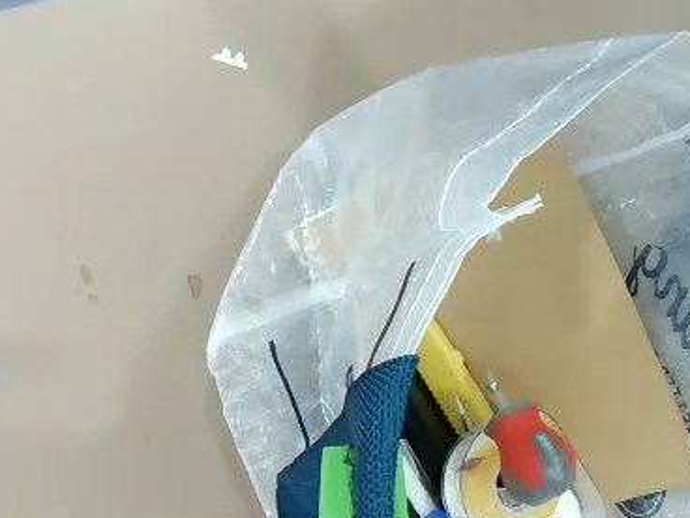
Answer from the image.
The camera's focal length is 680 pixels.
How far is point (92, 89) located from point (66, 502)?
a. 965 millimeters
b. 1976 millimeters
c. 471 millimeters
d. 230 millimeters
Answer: d
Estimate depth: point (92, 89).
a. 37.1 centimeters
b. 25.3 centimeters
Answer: a
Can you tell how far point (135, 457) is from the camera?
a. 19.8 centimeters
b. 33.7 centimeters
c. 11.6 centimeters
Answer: b
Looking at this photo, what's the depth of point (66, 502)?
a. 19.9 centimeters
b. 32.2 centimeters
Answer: b
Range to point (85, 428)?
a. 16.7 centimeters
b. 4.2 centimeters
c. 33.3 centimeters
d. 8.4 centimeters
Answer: c
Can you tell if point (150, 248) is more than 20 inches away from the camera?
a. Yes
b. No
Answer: b
